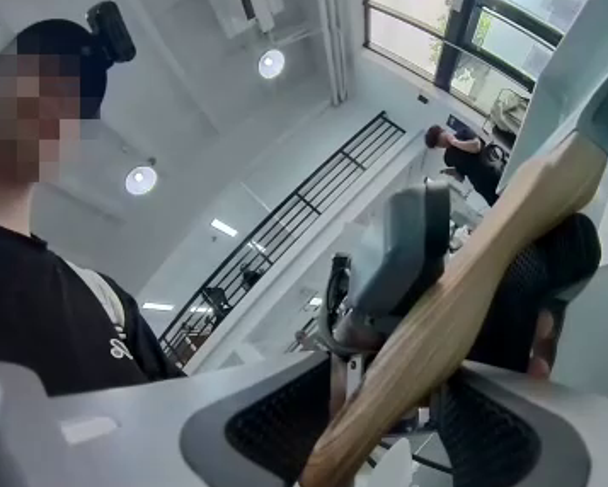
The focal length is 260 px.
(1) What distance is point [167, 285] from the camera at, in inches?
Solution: About 296.7 in.
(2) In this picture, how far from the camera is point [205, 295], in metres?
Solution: About 5.244 m.
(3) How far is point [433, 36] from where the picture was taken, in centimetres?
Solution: About 307.9 cm.
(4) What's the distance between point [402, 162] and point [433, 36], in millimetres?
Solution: About 2482 mm.
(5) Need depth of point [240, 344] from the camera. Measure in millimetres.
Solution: About 4630 mm.
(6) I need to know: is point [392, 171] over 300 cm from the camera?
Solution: Yep.
